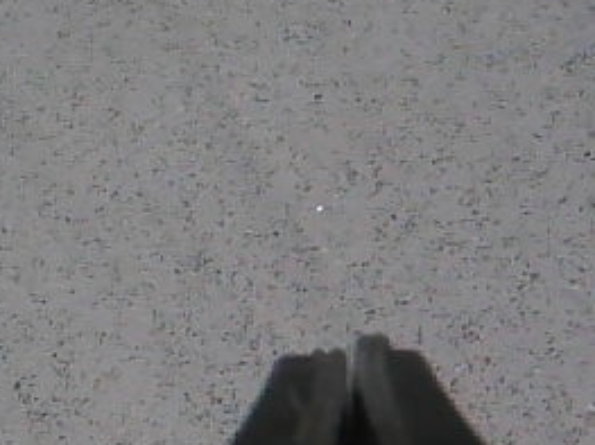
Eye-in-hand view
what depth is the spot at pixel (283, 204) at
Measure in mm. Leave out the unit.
515
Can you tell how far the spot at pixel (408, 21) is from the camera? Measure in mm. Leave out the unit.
547
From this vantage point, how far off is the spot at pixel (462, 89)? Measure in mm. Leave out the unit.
512
